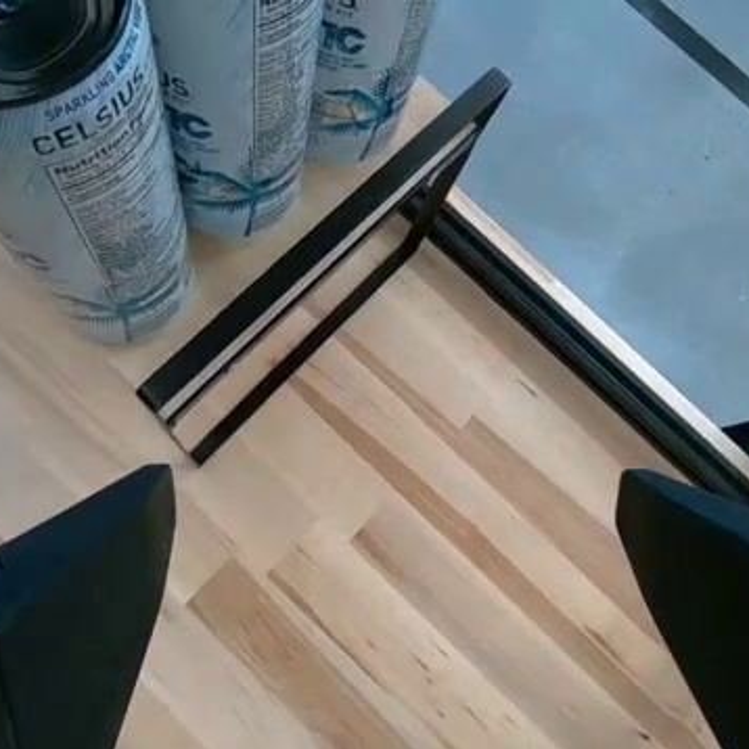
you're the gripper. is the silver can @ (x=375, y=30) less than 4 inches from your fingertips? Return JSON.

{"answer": false}

